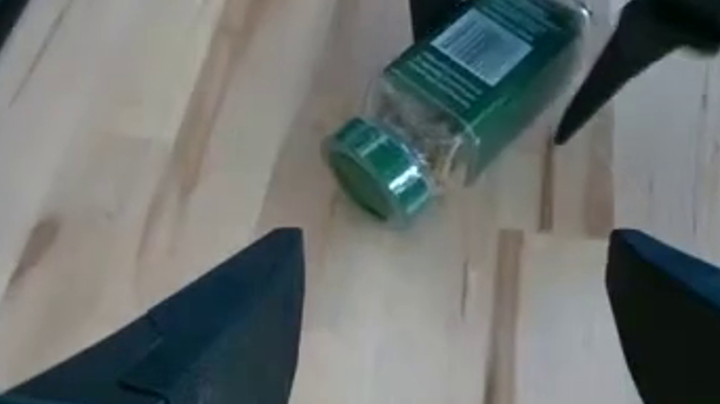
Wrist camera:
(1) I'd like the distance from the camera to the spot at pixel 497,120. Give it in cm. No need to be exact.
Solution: ~23cm.
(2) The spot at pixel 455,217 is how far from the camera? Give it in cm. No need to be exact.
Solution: ~26cm.
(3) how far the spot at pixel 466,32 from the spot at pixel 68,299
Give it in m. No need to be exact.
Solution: ~0.18m.
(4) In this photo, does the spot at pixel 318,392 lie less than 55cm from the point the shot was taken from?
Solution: Yes.
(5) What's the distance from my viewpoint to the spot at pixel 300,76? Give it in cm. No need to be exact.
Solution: ~29cm.
